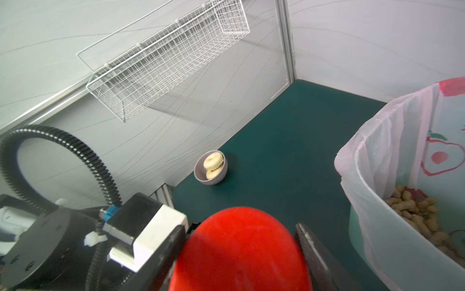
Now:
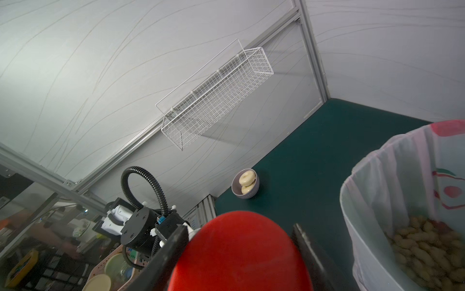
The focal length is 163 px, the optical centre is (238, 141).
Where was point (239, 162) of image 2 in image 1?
[202, 144]
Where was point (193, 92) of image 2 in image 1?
[140, 45]
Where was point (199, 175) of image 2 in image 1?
[151, 160]
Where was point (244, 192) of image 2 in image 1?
[210, 177]
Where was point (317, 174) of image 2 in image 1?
[288, 154]
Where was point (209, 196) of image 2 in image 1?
[164, 185]
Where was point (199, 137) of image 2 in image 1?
[150, 111]
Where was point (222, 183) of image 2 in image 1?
[180, 170]
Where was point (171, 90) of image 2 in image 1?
[105, 36]
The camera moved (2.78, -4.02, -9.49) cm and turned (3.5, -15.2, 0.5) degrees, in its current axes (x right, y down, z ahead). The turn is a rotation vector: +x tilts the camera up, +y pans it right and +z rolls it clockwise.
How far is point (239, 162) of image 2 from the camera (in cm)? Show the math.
Match in image 1: (202, 144)
Lens distortion: small
Corrected for the turn = (202, 144) rotated by (-3.5, 15.2, -0.5) degrees = (246, 154)
Disparity in y = 154 − 162 = -8 px, too small to triangulate
Depth by eye ≈ 79.3 cm
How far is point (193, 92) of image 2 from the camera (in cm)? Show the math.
Match in image 1: (140, 45)
Lens distortion: small, but non-square pixels can throw off triangulation
Depth by eye ≈ 59.6 cm
